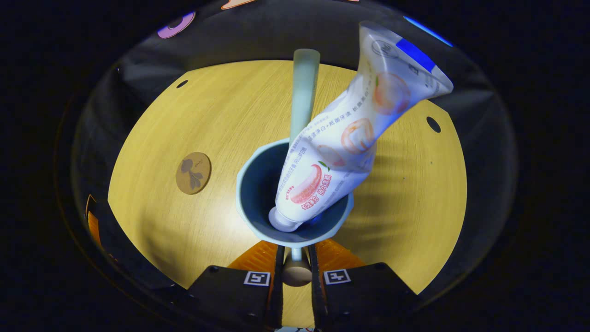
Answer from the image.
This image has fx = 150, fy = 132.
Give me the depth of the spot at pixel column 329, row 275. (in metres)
0.060m
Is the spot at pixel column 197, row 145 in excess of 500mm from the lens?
no
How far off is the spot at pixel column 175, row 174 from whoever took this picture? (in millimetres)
203mm
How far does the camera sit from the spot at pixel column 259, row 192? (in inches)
4.6in
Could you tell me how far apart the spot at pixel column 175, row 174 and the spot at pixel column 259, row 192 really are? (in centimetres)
20.7cm
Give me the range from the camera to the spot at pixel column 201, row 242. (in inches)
6.6in
